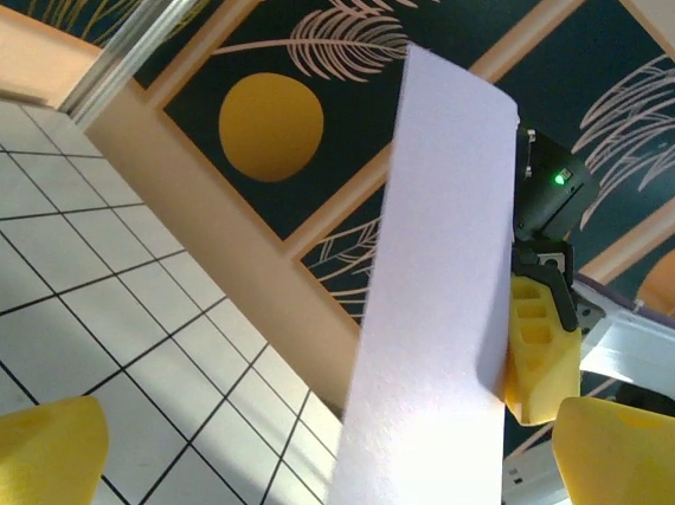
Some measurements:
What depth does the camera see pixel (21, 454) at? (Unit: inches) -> ~2.7 inches
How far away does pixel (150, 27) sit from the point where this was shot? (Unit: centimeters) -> ~74.7 centimeters
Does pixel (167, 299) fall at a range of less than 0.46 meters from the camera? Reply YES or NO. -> NO
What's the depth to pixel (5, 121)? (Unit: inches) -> ~23.3 inches
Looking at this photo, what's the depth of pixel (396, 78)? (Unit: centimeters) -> ~74.5 centimeters
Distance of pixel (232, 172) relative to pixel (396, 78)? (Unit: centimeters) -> ~31.1 centimeters
